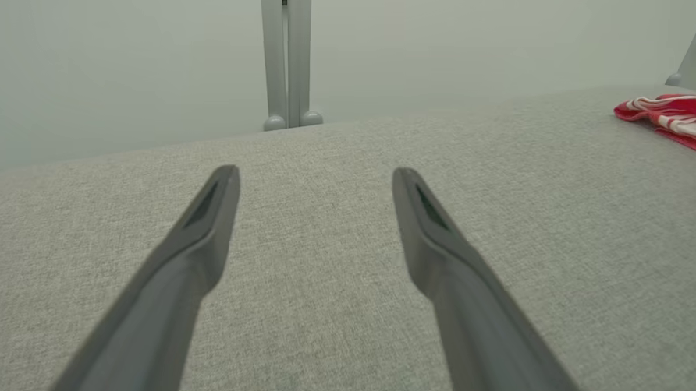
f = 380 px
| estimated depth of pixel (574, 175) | 30.5 cm. |
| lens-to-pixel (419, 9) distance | 62.9 cm. |
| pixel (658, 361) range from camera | 18.8 cm. |
